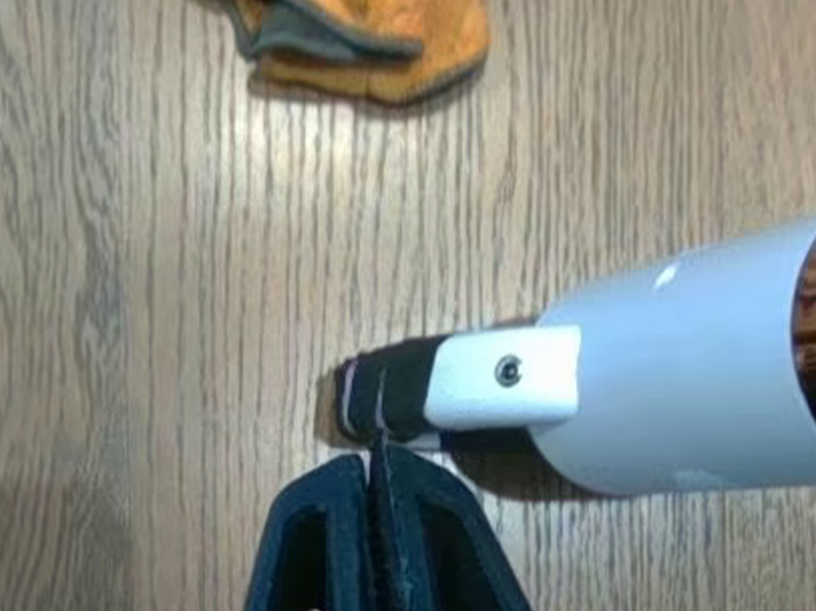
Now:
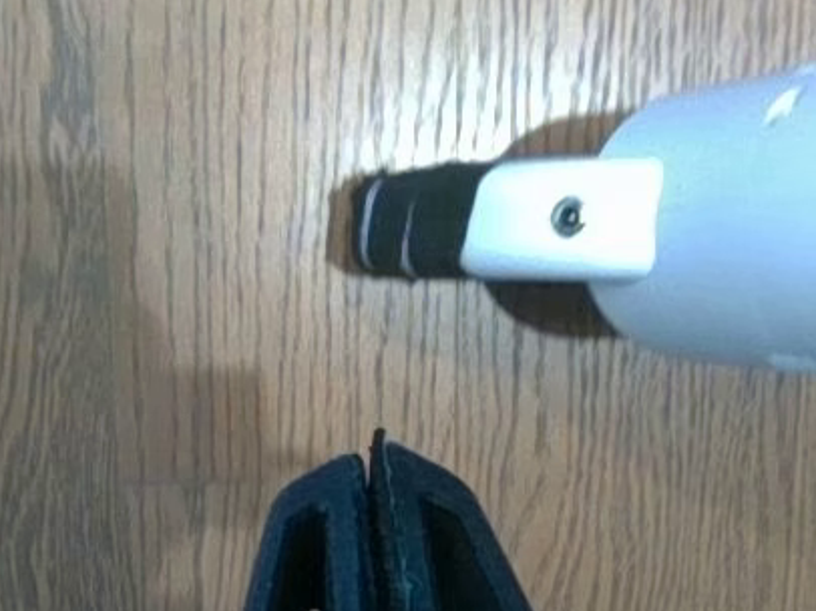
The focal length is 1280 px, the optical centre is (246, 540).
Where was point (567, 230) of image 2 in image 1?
[508, 381]
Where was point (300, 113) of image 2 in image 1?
[292, 315]
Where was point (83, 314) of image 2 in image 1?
[105, 481]
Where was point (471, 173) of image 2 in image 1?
[430, 344]
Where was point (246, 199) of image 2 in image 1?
[245, 386]
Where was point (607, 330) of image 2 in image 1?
[552, 481]
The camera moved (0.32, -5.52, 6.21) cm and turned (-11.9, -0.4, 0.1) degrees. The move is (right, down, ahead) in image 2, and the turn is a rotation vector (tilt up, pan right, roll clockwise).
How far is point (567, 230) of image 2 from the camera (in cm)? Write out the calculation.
Match in image 1: (508, 381)
Lens distortion: small
Without the rotation = (508, 381) rotated by (11.9, 0.4, -0.1) degrees = (530, 99)
Disparity in y = 99 − 230 = -131 px
Pixels from centre = 99 − 540 = -441 px
Depth = (focal length × move down − pixels from centre × move ahead) ÷ disparity = (1280 × (-5.52) − (-441) × 6.21) ÷ (-131) = (-7065.6 − (-2738.61)) ÷ (-131) = -4326.99 ÷ (-131) = 33.0 cm
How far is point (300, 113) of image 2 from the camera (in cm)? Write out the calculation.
Match in image 1: (292, 315)
Lens distortion: small
Without the rotation = (292, 315) rotated by (11.9, 0.4, -0.1) degrees = (303, 26)
Disparity in y = 26 − 113 = -87 px
Pixels from centre = 26 − 540 = -514 px
Depth = (focal length × move down − pixels from centre × move ahead) ÷ disparity = (1280 × (-5.52) − (-514) × 6.21) ÷ (-87) = (-7065.6 − (-3191.94)) ÷ (-87) = -3873.66 ÷ (-87) = 44.5 cm
